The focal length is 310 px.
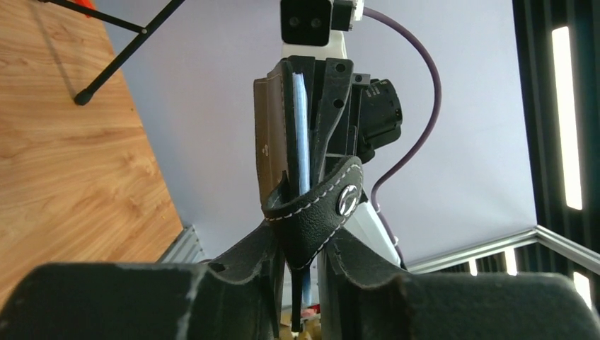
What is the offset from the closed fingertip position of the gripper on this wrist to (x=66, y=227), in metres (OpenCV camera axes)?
(-0.318, 0.056, 0.254)

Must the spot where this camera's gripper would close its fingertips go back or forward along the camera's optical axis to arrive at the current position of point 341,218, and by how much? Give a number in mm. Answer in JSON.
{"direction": "back", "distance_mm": 41}

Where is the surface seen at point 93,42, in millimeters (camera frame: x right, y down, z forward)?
(-410, -251, 582)

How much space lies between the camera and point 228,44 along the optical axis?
70.9cm

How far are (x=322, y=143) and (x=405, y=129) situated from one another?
0.638m

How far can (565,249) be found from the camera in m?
0.765

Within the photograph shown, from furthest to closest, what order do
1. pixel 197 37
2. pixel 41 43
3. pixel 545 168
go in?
pixel 545 168, pixel 197 37, pixel 41 43

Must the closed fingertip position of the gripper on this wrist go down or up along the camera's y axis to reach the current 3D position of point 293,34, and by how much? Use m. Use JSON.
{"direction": "up", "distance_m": 0.134}

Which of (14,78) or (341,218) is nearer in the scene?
(341,218)

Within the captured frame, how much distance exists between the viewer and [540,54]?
2.069 metres

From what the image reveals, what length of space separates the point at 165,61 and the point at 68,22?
0.654ft

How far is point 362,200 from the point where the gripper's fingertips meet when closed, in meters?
0.262

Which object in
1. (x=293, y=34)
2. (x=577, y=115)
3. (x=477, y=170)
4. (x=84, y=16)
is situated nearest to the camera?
(x=293, y=34)

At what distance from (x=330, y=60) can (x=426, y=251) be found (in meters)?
0.772

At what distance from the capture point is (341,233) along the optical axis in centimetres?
10.4

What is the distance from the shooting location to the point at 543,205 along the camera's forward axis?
7.844 ft

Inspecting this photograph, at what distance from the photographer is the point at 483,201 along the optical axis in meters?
0.841

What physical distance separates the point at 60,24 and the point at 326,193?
0.636m

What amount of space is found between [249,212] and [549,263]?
9.245 feet

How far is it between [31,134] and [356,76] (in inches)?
16.52

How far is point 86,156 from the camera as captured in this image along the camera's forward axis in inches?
18.92

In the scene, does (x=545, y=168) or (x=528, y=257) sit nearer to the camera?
(x=545, y=168)

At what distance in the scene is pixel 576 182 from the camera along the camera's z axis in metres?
2.009

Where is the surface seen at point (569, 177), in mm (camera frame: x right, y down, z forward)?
(1788, 30, 2049)

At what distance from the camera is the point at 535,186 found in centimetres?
242.4

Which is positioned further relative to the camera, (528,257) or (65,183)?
(528,257)

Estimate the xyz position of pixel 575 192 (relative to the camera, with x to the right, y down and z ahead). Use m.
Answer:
(1.820, 0.130, 2.037)
